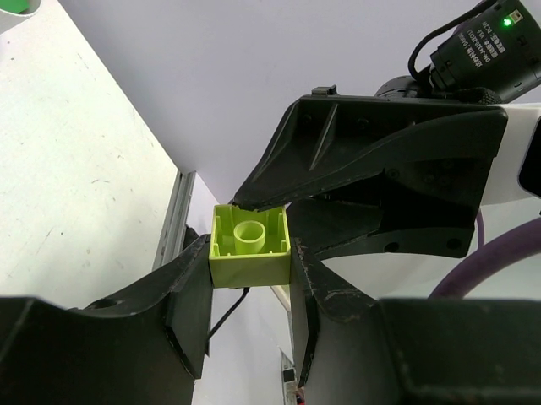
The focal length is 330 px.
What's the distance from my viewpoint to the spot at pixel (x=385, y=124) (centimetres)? About 16.0 centimeters.
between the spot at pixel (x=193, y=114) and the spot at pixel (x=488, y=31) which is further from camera The spot at pixel (x=193, y=114).
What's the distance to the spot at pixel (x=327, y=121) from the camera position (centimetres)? About 16.5 centimeters.
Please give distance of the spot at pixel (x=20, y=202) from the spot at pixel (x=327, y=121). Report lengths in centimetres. About 31.3 centimeters.
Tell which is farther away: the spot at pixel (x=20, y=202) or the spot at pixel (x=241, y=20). The spot at pixel (x=241, y=20).
